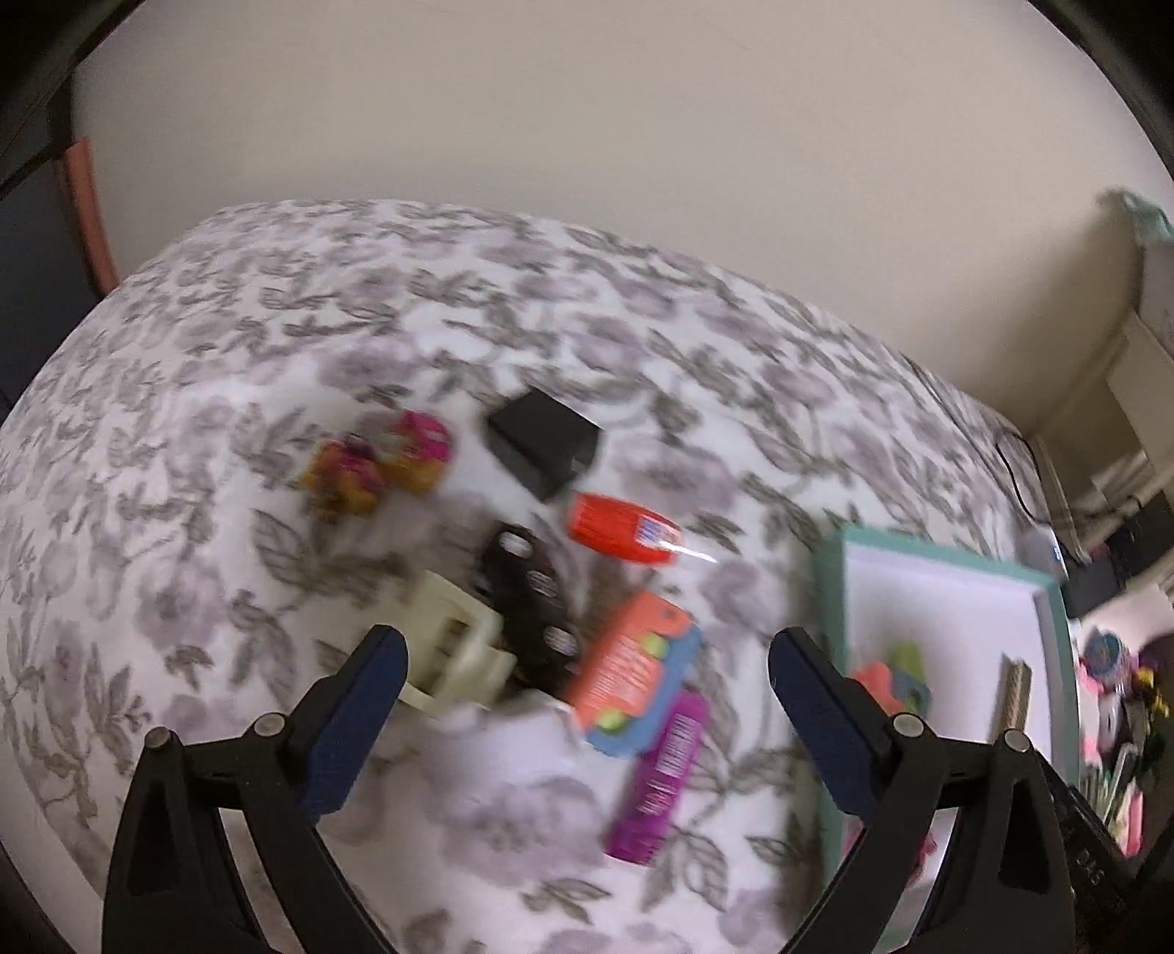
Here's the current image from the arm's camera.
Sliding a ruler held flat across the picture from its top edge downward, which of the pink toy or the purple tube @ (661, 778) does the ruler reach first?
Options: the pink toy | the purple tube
the pink toy
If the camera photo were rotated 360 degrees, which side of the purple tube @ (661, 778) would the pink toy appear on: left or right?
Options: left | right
left
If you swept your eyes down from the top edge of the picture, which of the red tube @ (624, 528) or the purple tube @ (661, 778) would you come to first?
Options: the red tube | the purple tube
the red tube
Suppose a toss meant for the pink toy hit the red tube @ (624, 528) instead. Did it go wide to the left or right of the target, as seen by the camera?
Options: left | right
right
